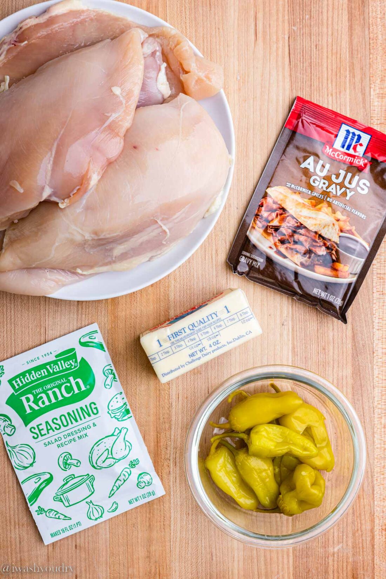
The real-world length of the stick of butter comes to approximately 8 centimetres.
At its longest, the pepperoncini pepper @ <273, 441> measures roughly 7 centimetres.
The clear glass bowl is roughly 13 centimetres across.
The pepperoncini pepper @ <273, 441> has a width of 2 centimetres.
In reality, the stick of butter is 4 centimetres wide.
